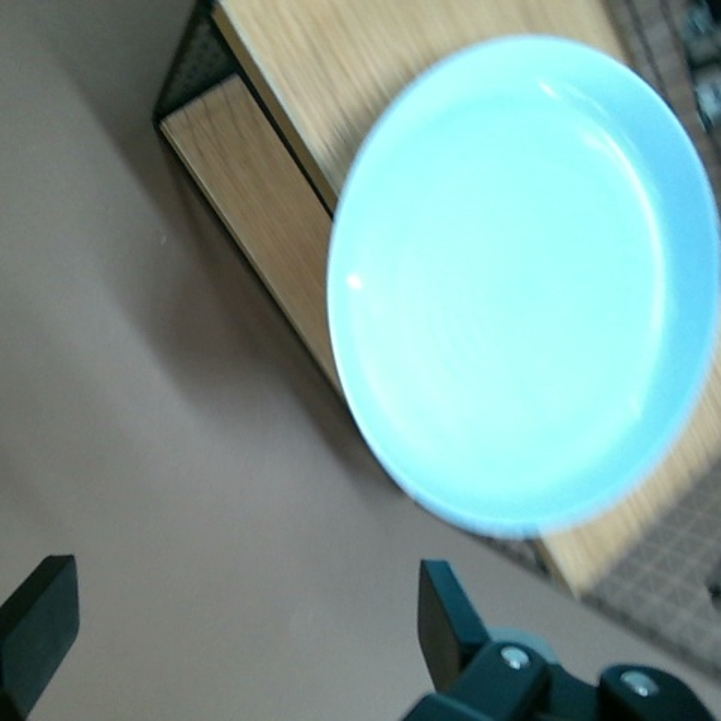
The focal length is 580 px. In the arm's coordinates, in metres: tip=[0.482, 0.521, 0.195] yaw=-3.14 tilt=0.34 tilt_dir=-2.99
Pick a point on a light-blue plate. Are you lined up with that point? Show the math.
Light-blue plate: pixel (526, 251)
Going straight down, the gripper lands at: (162, 440)
Error right in the picture ≈ 0.127 m
Error up in the picture ≈ 0.099 m
Picture right, in the arm's axes = (cos(yaw), sin(yaw)) = (cos(-3.14), sin(-3.14)) = (-1.000, -0.002)
Picture up, in the arm's axes = (-sin(yaw), cos(yaw)) = (0.002, -1.000)
Move = error right * picture right + error up * picture up = 0.127 * (-1.000, -0.002) + 0.099 * (0.002, -1.000) = (-0.127, -0.099) m
Goal = tip + move = (0.482, 0.521) + (-0.127, -0.099) = (0.355, 0.422) m
Distance to move = sqrt((-0.127)^2 + (-0.099)^2) = 0.161 m
Lined up (within 0.02 m)? 0.161 >= 0.02, so no
